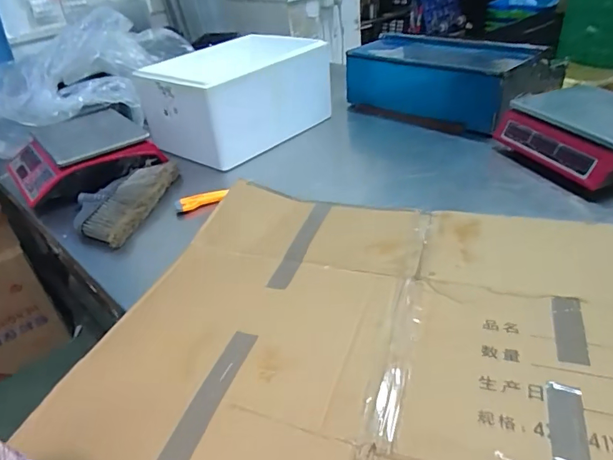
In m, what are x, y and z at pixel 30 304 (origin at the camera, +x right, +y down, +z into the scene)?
(-0.962, 0.260, 1.560)

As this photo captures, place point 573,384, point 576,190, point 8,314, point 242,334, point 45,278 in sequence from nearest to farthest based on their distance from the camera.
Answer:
point 573,384 < point 242,334 < point 576,190 < point 8,314 < point 45,278

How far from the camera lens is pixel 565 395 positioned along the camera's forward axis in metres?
0.52

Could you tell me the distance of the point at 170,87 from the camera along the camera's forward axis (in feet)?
3.57

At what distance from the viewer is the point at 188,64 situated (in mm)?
1376

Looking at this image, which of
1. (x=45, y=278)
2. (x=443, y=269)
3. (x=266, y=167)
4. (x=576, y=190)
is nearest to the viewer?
(x=443, y=269)

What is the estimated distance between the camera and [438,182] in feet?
3.37

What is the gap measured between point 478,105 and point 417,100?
0.608ft

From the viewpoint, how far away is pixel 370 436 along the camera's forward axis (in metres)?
0.50

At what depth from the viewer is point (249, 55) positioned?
1.38 m

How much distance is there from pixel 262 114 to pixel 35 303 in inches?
42.46

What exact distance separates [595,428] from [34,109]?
136.3 centimetres

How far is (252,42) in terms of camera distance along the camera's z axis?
1372 millimetres

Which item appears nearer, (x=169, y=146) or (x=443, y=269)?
(x=443, y=269)

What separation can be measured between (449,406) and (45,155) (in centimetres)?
106.1

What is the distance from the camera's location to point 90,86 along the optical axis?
126.9cm

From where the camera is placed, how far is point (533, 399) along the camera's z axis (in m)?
0.52

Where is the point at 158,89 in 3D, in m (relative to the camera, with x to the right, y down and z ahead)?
(-0.364, -0.344, 1.125)

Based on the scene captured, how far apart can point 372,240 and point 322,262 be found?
0.10 m

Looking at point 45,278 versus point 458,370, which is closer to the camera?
point 458,370

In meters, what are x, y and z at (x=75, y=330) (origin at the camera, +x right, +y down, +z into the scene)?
(-0.846, 0.368, 1.631)

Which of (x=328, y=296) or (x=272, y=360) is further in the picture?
(x=328, y=296)

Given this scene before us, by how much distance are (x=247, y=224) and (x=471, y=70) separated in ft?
2.36
